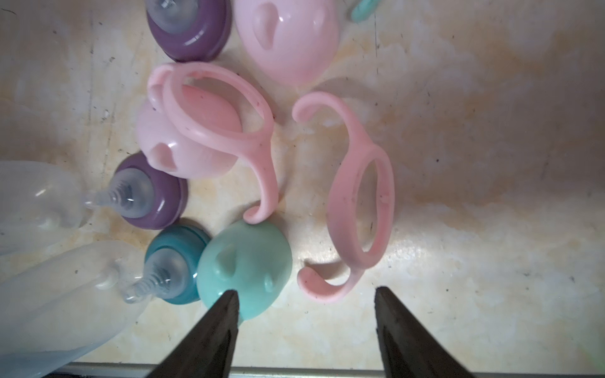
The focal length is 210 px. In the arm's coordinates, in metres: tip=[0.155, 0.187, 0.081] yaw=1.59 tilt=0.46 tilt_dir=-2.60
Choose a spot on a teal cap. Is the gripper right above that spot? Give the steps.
Teal cap: at (245, 265)
Going straight down, the gripper lands at: (329, 247)
Error right in the picture ≈ -0.049 m
Error up in the picture ≈ 0.000 m
Picture right, in the arm's axes = (cos(yaw), sin(yaw)) = (cos(1.59), sin(1.59)) = (-0.019, 1.000)
Picture up, in the arm's axes = (-sin(yaw), cos(yaw)) = (-1.000, -0.019)
Move = error right × picture right + error up × picture up = -0.049 × (-0.019, 1.000) + 0.000 × (-1.000, -0.019) = (0.001, -0.049) m
Goal = tip + move = (0.155, 0.187) + (0.001, -0.049) = (0.156, 0.138) m
Distance to move = √(0.001² + (-0.049)²) = 0.049 m
Lined up (within 0.02 m)? 0.049 ≥ 0.02, so no
